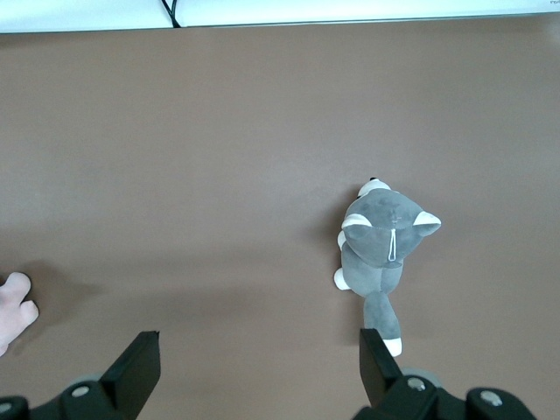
Query: am i right that pixel <226, 54> is further from camera than pixel <126, 365>
True or false?
Result: True.
Query: Is the separation between pixel <431, 80> and the camera under 12 in? True or false?
Result: False.
Query: What's the z-distance of pixel <379, 192> from the camera? (Unit: inches) Tell me briefly.
Result: 19.9 in or so.
Query: Distance of pixel <226, 54> relative to pixel <395, 23>? (Unit: inches) Tell me briefly.
Result: About 12.6 in.
